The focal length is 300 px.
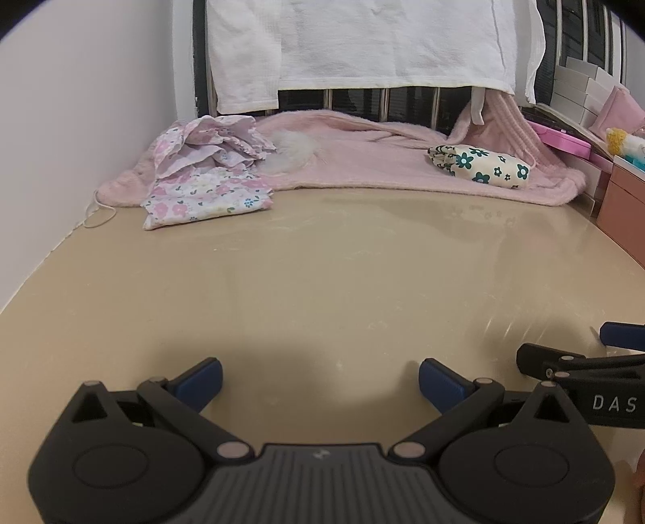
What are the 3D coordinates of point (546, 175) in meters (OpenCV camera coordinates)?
(0.472, -0.245, 0.464)

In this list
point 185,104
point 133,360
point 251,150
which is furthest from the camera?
point 185,104

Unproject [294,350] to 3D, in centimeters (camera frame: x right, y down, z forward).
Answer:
(-1.6, 3.4, 16.7)

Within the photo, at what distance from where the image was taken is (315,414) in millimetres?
136

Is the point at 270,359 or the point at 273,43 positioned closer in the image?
the point at 270,359

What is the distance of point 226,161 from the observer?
0.336 meters

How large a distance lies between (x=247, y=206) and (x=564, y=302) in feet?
1.079

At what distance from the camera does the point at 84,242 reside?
10.85 inches

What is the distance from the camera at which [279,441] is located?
0.123 metres

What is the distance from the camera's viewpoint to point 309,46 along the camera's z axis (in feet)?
1.489

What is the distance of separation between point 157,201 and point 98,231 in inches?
4.07

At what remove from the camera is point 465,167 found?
410 mm

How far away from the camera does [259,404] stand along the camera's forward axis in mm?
139

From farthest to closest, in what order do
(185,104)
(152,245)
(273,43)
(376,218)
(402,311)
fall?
1. (185,104)
2. (273,43)
3. (376,218)
4. (152,245)
5. (402,311)

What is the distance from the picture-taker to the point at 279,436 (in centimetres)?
12.5

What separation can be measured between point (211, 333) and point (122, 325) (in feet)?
0.241

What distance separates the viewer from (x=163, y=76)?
0.516 metres

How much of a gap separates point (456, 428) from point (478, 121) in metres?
0.729

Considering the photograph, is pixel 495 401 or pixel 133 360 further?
pixel 133 360

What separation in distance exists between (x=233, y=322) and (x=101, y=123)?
1.517ft

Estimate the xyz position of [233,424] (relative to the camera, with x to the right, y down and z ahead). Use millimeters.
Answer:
(-43, 64, 129)

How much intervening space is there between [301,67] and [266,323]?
56.2 cm
